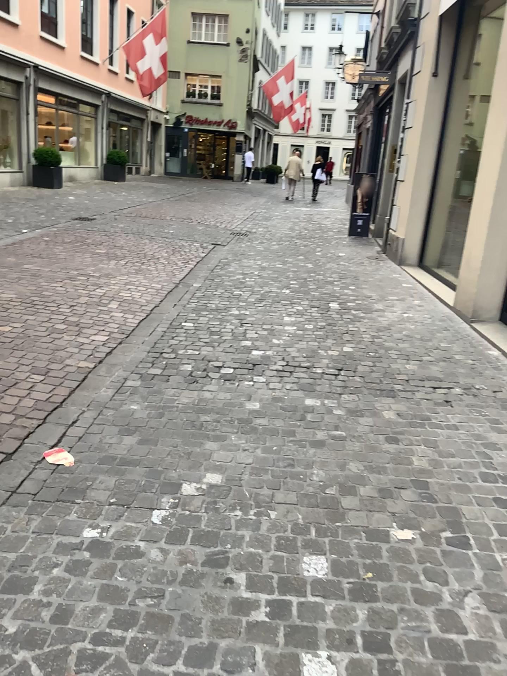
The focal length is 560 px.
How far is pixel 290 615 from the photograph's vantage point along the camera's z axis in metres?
1.75

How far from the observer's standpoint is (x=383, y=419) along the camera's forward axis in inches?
125

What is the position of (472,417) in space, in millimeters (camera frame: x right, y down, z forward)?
(1280, 504, 3270)

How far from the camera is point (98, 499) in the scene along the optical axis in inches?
90.4

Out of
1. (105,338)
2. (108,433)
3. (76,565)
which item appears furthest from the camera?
(105,338)

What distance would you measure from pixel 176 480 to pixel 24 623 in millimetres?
900

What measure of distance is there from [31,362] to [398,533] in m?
2.56

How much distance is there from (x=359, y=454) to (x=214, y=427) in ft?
2.52

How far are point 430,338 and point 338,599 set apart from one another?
335 cm

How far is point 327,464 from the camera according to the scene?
2666 mm

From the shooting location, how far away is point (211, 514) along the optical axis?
224 cm

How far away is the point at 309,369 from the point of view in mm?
3879

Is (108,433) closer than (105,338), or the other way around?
(108,433)

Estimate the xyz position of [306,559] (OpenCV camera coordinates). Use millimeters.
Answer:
(192, 818, 2008)

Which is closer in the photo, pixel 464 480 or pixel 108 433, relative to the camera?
pixel 464 480

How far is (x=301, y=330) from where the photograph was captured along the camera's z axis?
4.75 metres

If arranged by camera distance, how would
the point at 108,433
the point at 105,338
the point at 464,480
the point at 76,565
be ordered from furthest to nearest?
the point at 105,338 > the point at 108,433 > the point at 464,480 > the point at 76,565

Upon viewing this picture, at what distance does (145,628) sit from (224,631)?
0.77 feet

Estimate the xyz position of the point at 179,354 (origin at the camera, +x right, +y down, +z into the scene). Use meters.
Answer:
(-0.52, 0.17, 4.03)

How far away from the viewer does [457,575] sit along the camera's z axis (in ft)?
6.45

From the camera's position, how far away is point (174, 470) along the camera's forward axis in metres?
2.56

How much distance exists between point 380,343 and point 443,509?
2287 millimetres

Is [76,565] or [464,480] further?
[464,480]
